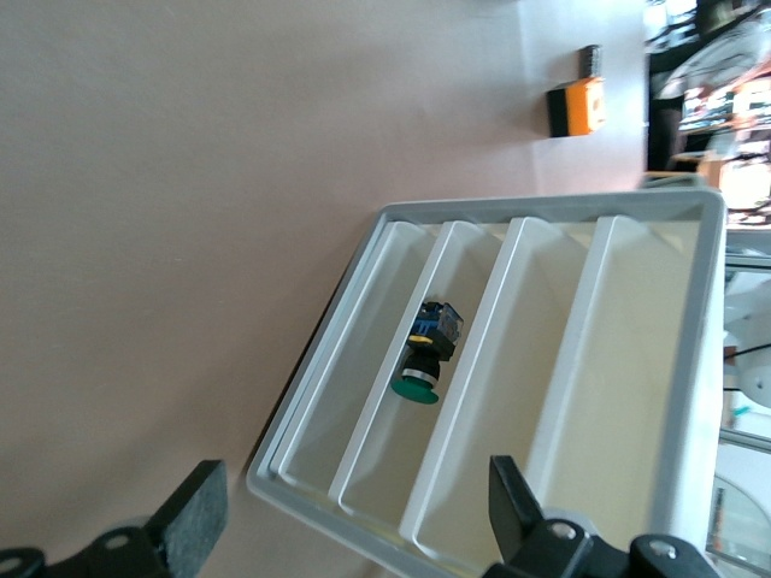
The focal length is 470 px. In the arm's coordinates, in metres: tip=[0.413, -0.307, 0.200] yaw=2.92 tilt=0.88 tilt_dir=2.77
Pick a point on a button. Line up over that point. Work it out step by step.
Button: at (428, 357)
Spot straight below the gripper: (122, 355)
Error right in the picture ≈ 0.181 m
Error up in the picture ≈ -0.029 m
Picture right, in the arm's axes = (cos(yaw), sin(yaw)) = (cos(2.92), sin(2.92)) = (-0.976, 0.220)
Picture up, in the arm's axes = (-sin(yaw), cos(yaw)) = (-0.220, -0.976)
Move = error right × picture right + error up × picture up = 0.181 × (-0.976, 0.220) + (-0.029) × (-0.220, -0.976) = (-0.170, 0.068) m
New position = tip + move = (0.413, -0.307) + (-0.170, 0.068) = (0.243, -0.239) m
Distance to move = √((-0.170)² + 0.068²) = 0.183 m
Lined up to begin with (within 0.02 m)? 0.183 ≥ 0.02, so no
